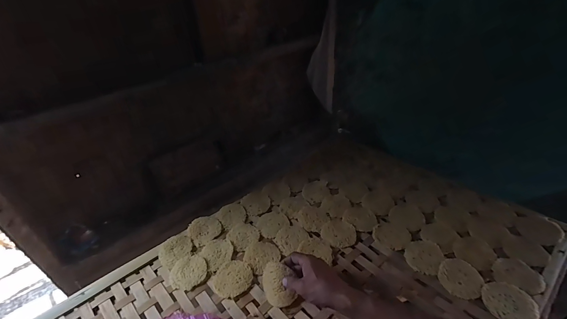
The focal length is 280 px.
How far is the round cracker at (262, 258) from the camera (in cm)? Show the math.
Endpoints: (248, 264), (274, 244)
True span ~ 7.3 cm
Apparent span = sqrt((274 - 248)**2 + (264 - 244)**2) = 33 px
Depth = focal length * true span / apparent span = 280 * 7.3 / 33 = 61.9 cm
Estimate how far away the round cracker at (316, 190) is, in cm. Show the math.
Endpoints: (302, 195), (329, 188)
True span ~ 7.7 cm
Apparent span = sqrt((329 - 302)**2 + (195 - 188)**2) = 28 px
Depth = focal length * true span / apparent span = 280 * 7.7 / 28 = 77.0 cm
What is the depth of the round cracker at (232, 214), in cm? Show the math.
Endpoints: (219, 221), (245, 209)
True span ~ 7.3 cm
Apparent span = sqrt((245 - 219)**2 + (221 - 209)**2) = 29 px
Depth = focal length * true span / apparent span = 280 * 7.3 / 29 = 70.5 cm
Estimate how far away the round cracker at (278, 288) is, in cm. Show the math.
Endpoints: (279, 262), (279, 308)
True span ~ 8.8 cm
Apparent span = 308 - 262 = 46 px
Depth = focal length * true span / apparent span = 280 * 8.8 / 46 = 53.6 cm
